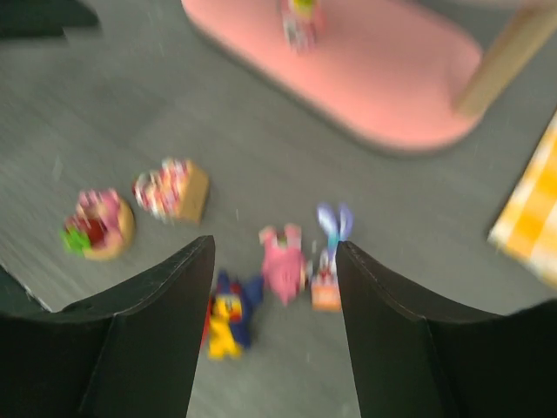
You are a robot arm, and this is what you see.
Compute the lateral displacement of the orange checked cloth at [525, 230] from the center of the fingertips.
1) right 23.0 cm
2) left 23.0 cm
1) right 23.0 cm
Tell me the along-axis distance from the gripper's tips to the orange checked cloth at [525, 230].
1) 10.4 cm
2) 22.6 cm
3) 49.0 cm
1) 10.4 cm
